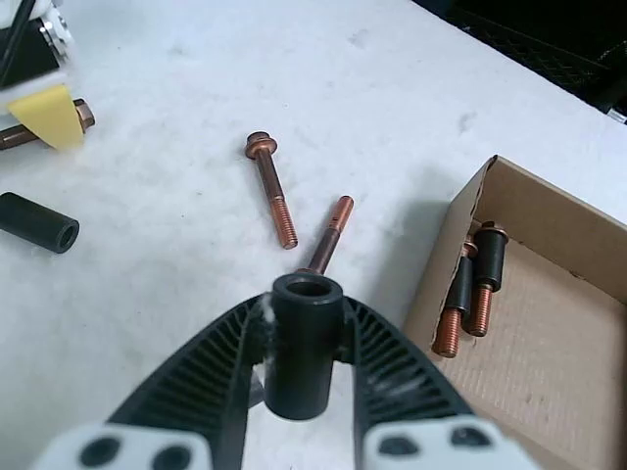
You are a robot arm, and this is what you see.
The spot at (38, 437) vs the spot at (217, 139): is the first one nearer the camera? Answer yes or no. yes
In terms of distance to the camera, which is greater: the spot at (267, 65) or the spot at (132, 424)? Farther: the spot at (267, 65)
Distance of the spot at (598, 146) from the lens? A rough figure will do. Somewhere near 0.39 m.
How far is the spot at (598, 146) from the spot at (217, 139)? A rough figure will do. Around 0.32 m.
From this vantage point, how far off is the spot at (315, 127)? A rough figure will do. I'd say 0.31 m.
